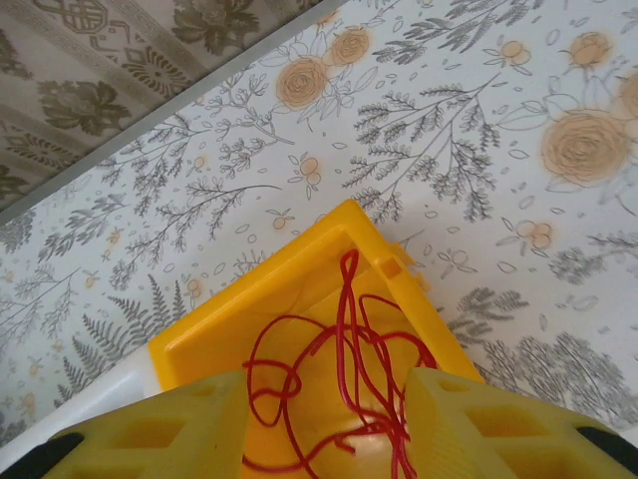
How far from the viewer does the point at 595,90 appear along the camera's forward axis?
0.673ft

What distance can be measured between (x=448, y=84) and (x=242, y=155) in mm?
147

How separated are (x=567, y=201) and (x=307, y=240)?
14.0 cm

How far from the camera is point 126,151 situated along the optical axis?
13.09 inches

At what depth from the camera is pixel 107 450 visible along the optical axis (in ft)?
0.20

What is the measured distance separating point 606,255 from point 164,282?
0.28m

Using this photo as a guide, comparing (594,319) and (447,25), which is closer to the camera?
(594,319)

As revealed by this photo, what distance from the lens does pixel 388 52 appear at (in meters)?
0.26

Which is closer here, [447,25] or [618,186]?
[618,186]

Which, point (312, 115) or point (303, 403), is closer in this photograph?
point (303, 403)

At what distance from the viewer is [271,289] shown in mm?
173

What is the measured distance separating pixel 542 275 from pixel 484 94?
0.358 ft

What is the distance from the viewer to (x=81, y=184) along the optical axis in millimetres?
346

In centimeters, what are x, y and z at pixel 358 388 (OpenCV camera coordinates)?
(2.0, 8.3, 21.5)

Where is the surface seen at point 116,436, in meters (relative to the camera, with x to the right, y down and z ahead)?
(-0.034, 0.033, 0.064)

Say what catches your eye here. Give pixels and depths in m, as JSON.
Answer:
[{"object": "yellow bin", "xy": [250, 300], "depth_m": 0.172}]

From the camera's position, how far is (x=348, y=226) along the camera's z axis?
0.16 metres

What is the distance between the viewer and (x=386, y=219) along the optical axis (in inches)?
9.23
